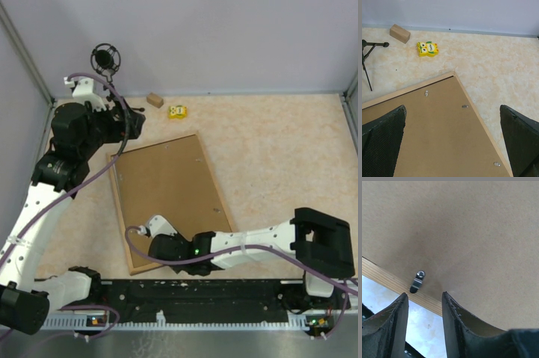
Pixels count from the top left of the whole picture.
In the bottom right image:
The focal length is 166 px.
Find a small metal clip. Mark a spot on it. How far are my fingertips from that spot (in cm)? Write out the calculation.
Where the fingertips would meet: at (425, 295), depth ≈ 14.9 cm
Small metal clip: at (417, 282), depth ≈ 15.9 cm
Forward = object depth - fingertip depth = 15.9 - 14.9 = 1.0 cm
Right of the fingertips ≈ -0.8 cm
Down from the fingertips ≈ -1.1 cm
Total distance = √(forward² + right² + down²) = √(1.0² + (-0.8)² + (-1.1)²) = 1.7 cm
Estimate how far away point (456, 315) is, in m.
0.09
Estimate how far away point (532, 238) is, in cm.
16.5
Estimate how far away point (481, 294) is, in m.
0.17
